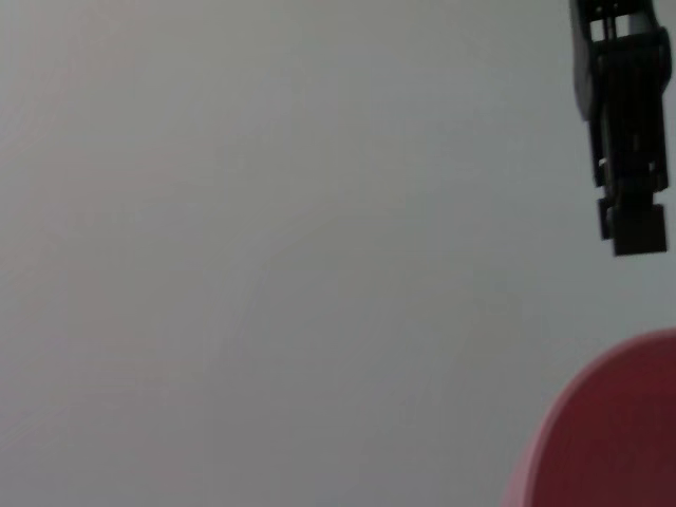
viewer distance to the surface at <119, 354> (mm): 417
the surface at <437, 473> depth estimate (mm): 396
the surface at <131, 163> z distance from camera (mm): 469
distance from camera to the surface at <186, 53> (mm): 514
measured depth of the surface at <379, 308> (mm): 439
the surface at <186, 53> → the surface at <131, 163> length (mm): 109
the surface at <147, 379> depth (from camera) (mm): 412
